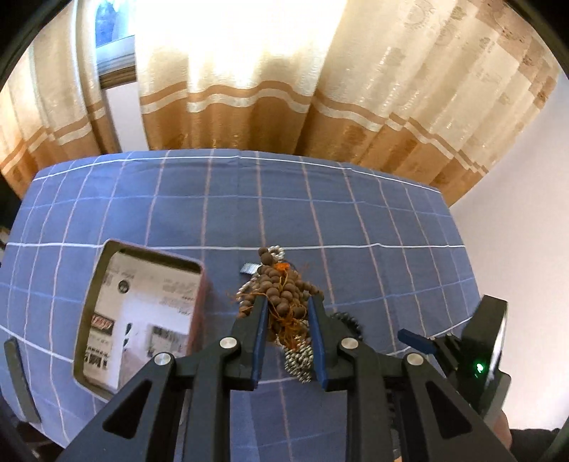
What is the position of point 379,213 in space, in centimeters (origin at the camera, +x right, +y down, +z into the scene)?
(18.6, -6.3, 40.7)

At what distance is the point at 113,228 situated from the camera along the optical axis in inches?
10.46

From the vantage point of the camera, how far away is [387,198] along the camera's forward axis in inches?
17.17

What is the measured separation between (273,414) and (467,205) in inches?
67.95

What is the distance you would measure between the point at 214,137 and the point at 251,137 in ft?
0.449

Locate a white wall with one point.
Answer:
[526, 213]

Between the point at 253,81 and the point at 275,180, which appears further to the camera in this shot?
the point at 253,81

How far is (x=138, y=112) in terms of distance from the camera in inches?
21.82

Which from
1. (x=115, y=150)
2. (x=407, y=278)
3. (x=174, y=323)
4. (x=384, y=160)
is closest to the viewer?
(x=174, y=323)

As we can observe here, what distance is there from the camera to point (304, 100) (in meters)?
0.570

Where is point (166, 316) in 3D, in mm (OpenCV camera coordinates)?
(-153, 91, 238)

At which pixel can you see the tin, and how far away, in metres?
(142, 313), 0.230 metres

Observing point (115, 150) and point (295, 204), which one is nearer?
point (295, 204)

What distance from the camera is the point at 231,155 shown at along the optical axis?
14.87 inches

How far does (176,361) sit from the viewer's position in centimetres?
6.7

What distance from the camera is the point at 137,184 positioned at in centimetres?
30.8

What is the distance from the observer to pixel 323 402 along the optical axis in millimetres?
231

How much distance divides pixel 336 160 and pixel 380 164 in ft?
1.064

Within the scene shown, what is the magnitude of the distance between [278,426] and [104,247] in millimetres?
318
